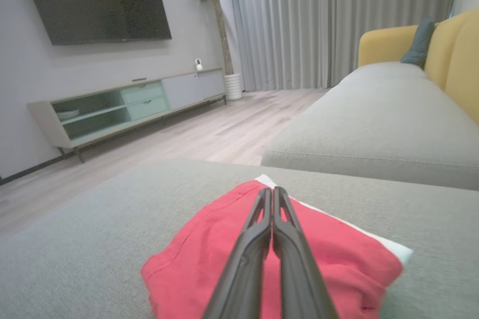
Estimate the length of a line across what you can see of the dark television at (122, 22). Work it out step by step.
Actual size: about 116.8 cm
Edges: (42, 22), (167, 22)
Size in the image = 167 - 42 = 125 px
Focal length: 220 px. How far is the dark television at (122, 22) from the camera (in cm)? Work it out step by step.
Depth = focal length * actual size / size in the image = 220 * 116.8 / 125 = 205.6 cm
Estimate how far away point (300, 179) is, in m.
0.36
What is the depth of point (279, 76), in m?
3.71
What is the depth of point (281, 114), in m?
2.24
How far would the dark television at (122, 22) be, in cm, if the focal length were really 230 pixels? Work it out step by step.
Depth = focal length * actual size / size in the image = 230 * 116.8 / 125 = 214.9 cm
